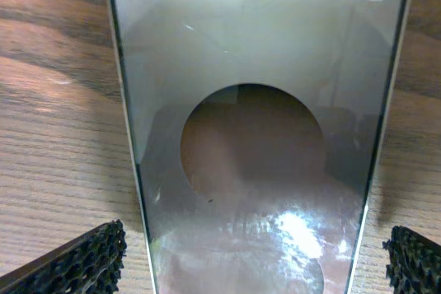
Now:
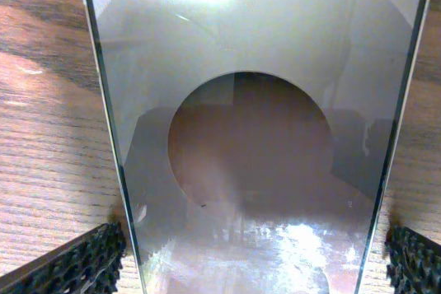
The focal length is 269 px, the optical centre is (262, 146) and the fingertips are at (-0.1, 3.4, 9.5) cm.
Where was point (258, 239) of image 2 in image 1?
[258, 232]
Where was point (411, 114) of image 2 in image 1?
[395, 120]
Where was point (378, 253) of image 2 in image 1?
[369, 246]
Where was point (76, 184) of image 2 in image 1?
[95, 182]
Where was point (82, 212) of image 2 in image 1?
[99, 208]
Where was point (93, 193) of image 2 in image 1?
[110, 190]
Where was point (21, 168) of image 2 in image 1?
[47, 168]
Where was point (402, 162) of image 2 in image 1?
[388, 163]
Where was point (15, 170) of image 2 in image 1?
[41, 169]
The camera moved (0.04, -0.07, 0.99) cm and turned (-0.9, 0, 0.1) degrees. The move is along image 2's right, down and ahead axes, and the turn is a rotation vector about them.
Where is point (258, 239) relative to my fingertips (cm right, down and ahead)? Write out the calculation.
Match in image 1: (258, 232)
Lens distortion: small
Corrected for the turn = (258, 232) rotated by (0.9, 0, -0.1) degrees = (258, 227)
Disparity in y = 227 - 239 = -12 px
Pixels from centre = 227 - 146 = 81 px
Depth = (focal length * move down - pixels from centre * move ahead) / disparity = (269 * (-0.07) - 81 * 0.99) / (-12) = (-18.83 - 80.19) / (-12) = -99.02 / (-12) = 8.3 cm
Right of the camera = (x - centre x) * depth / focal length = (258 - 262) * 8.3 / 269 = -0.1 cm
Down from the camera = (y - centre y) * depth / focal length = (239 - 146) * 8.3 / 269 = 2.9 cm
From the fingertips = (right, down, depth) - fingertips = (-0.1, 2.9, 8.3) - (-0.1, 3.4, 9.5) = (0.0, -0.5, -1.2) cm
Between the fingers? maybe
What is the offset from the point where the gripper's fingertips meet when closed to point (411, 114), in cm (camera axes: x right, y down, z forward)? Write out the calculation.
Match in image 1: (395, 120)
Lens distortion: small
Corrected for the turn = (395, 120) rotated by (0.9, 0, -0.1) degrees = (395, 115)
Disparity in x = 395 - 411 = -16 px
Pixels from centre = 395 - 262 = 133 px
Depth = (focal length * move right - pixels from centre * move ahead) / disparity = (269 * 0.04 - 133 * 0.99) / (-16) = (10.76 - 131.67) / (-16) = -120.91 / (-16) = 7.6 cm
Right of the camera = (x - centre x) * depth / focal length = (411 - 262) * 7.6 / 269 = 4.2 cm
Down from the camera = (y - centre y) * depth / focal length = (114 - 146) * 7.6 / 269 = -0.9 cm
From the fingertips = (right, down, depth) - fingertips = (4.2, -0.9, 7.6) - (-0.1, 3.4, 9.5) = (4.3, -4.3, -1.9) cm
Between the fingers? no
